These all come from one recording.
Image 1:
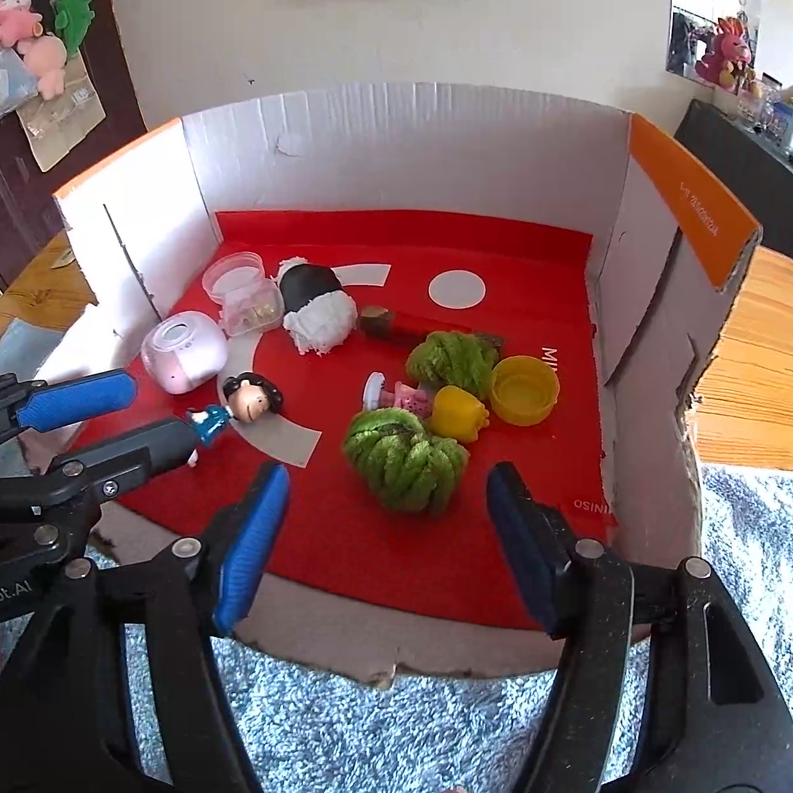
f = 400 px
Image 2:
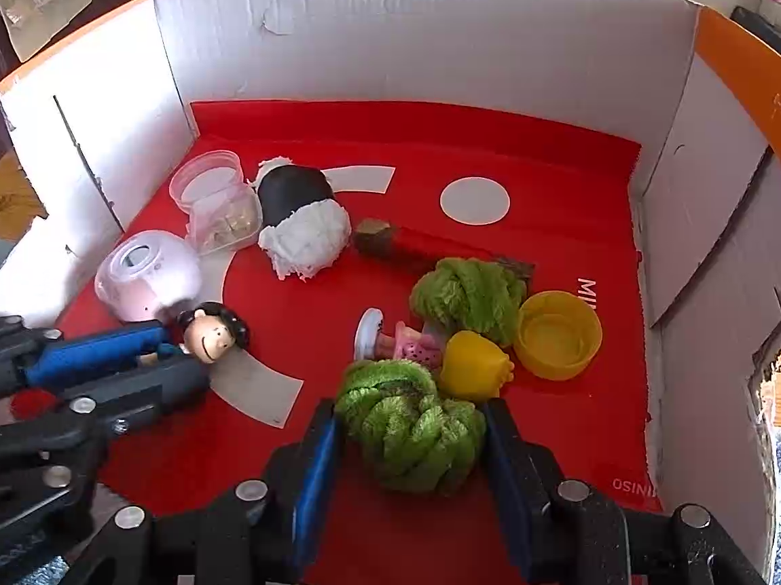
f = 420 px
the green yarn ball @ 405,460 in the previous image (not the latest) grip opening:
3.0 cm.
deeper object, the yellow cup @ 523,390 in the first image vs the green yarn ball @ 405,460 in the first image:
The yellow cup.
